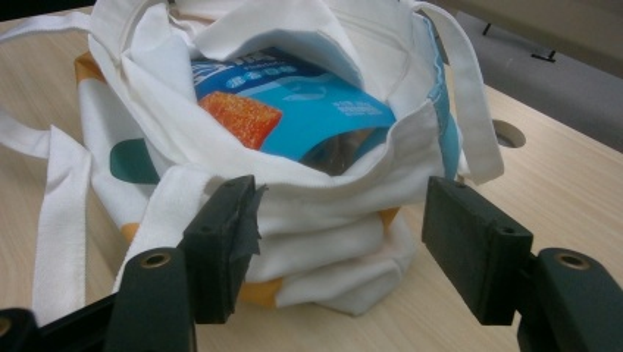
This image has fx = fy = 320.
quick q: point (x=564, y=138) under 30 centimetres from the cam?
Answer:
Nope.
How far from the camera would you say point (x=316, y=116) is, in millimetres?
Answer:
193 millimetres.
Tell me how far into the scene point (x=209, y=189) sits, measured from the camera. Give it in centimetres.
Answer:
13.4 centimetres.
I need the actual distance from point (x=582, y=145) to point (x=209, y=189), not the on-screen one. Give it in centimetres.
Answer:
42.9 centimetres.
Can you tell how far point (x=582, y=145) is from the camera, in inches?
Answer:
14.5 inches.
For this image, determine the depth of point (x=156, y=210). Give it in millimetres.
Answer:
126 millimetres.
